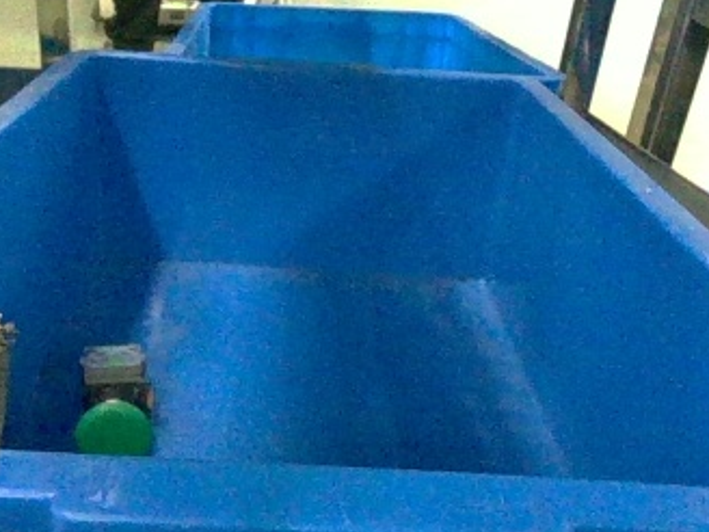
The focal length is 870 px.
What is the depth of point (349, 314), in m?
0.636
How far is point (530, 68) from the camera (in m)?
0.782
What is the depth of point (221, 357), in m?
0.579
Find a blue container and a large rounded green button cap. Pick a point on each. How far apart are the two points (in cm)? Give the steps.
Blue container: pixel (221, 31), depth ≈ 104.4 cm
Large rounded green button cap: pixel (115, 427), depth ≈ 45.0 cm
Offset across the image ≈ 29.1 cm
Depth offset = 104.4 - 45.0 = 59.4 cm
Total distance = √(offset across the image² + depth offset²) = √(29.1² + 59.4²) = 66.1 cm
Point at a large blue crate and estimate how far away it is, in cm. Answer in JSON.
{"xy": [437, 399], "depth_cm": 55.0}
